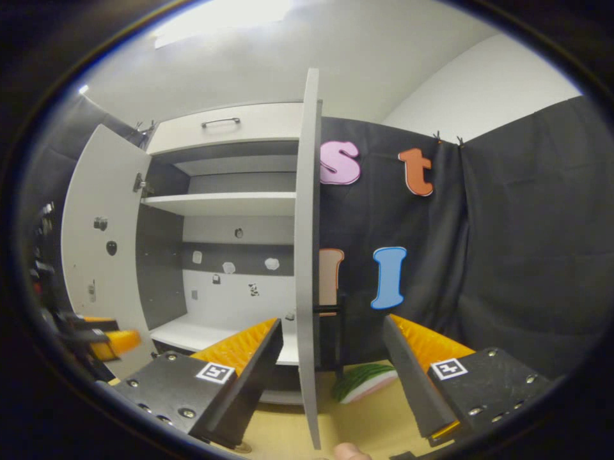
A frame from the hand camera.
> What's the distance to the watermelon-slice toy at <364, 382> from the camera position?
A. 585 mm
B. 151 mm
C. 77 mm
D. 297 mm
A
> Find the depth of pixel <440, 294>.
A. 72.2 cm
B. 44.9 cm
A
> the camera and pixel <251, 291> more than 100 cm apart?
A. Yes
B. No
B
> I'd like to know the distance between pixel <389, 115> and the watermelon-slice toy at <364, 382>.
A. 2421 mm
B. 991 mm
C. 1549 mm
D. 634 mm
A
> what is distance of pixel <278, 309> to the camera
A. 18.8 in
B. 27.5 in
B
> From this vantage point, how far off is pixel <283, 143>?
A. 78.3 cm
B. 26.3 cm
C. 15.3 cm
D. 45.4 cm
D
